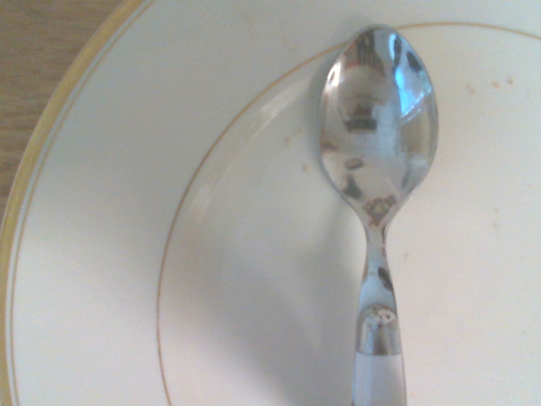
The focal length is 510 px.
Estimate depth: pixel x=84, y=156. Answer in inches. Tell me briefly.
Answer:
Seen from the camera, pixel x=84, y=156 lies at a depth of 5.7 inches.
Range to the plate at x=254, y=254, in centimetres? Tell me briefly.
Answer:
From the lens, the plate at x=254, y=254 is about 15.2 centimetres away.
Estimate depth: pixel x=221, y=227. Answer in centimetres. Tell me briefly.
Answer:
The range from the camera to pixel x=221, y=227 is 15.1 centimetres.
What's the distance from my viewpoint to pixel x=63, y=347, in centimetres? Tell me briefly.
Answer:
The camera is separated from pixel x=63, y=347 by 14.2 centimetres.
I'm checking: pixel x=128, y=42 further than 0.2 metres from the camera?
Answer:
no
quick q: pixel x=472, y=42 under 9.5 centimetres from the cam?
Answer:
no
